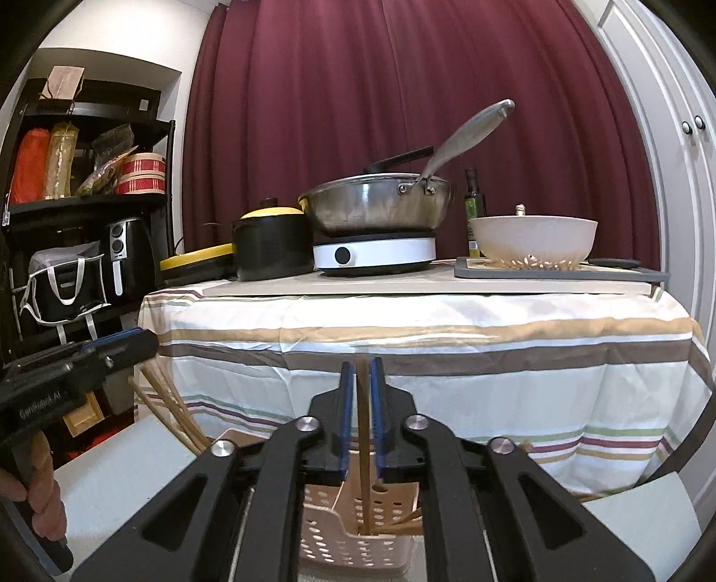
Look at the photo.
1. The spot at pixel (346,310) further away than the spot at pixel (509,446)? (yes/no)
Yes.
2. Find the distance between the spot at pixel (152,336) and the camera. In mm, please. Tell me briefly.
The distance from the camera to the spot at pixel (152,336) is 135 mm.
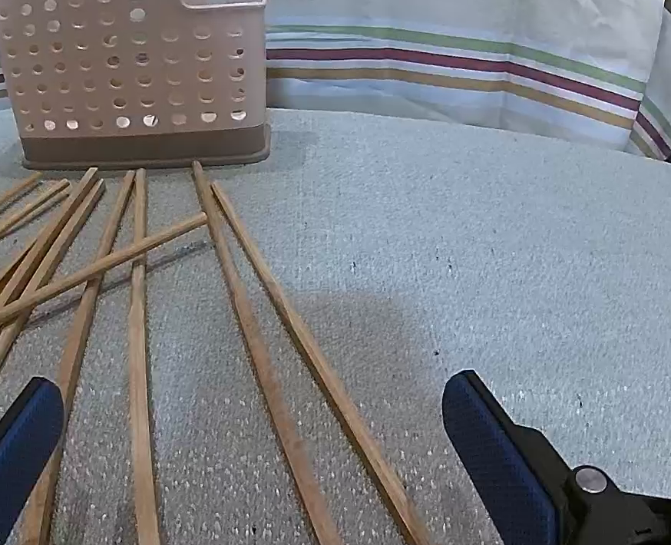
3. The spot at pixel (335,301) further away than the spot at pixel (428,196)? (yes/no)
No.
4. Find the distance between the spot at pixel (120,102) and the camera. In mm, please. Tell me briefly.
The distance from the camera to the spot at pixel (120,102) is 260 mm.
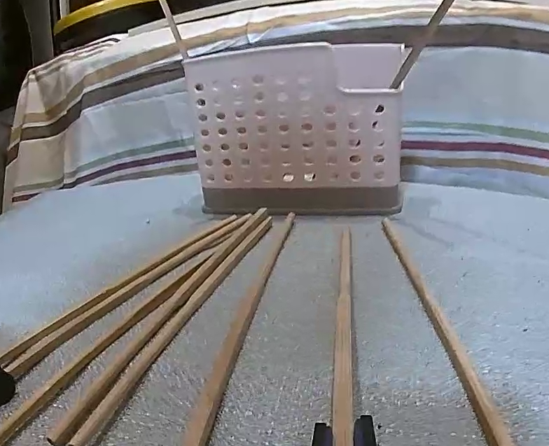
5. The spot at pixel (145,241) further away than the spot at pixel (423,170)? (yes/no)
No.
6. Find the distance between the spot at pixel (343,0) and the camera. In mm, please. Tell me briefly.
The distance from the camera to the spot at pixel (343,0) is 524 mm.
